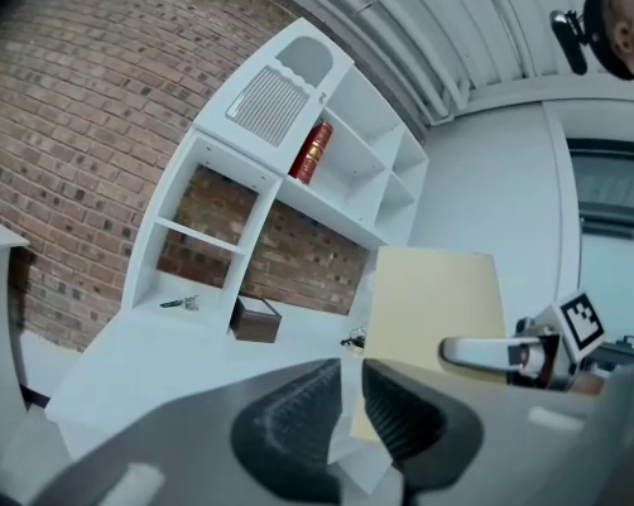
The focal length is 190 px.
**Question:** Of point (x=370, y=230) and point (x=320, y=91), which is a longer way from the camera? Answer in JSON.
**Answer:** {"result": "point (x=370, y=230)"}

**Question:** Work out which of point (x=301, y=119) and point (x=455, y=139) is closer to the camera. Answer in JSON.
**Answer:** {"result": "point (x=301, y=119)"}

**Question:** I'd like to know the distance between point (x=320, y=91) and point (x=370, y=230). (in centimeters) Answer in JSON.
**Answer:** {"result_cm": 58}

